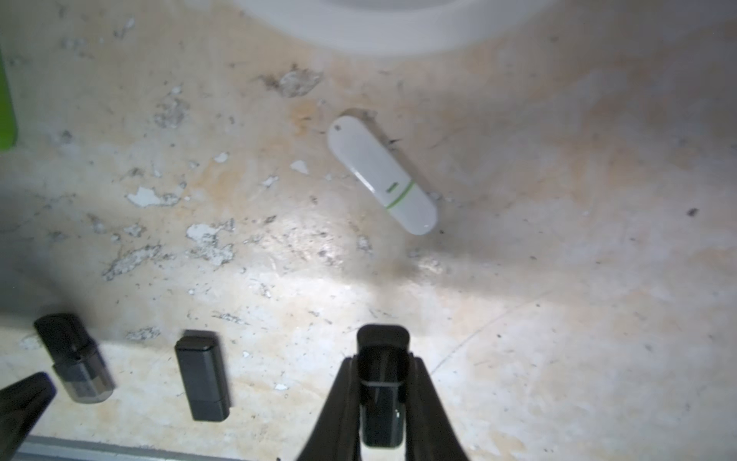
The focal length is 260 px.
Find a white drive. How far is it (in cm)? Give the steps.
Location: (381, 175)
Edges: (333, 121), (431, 230)
Size in pixels = sqrt((431 - 333)^2 + (230 - 121)^2) = 147 px
Physical size: about 6.3 cm
Distance = focal length * physical size / size in pixels = 260 * 6.3 / 147 = 11.1 cm
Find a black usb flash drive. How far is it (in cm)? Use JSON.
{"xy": [381, 399], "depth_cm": 7.1}
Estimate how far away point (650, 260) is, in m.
0.13
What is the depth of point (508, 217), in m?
0.12
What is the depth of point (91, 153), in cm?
11.6
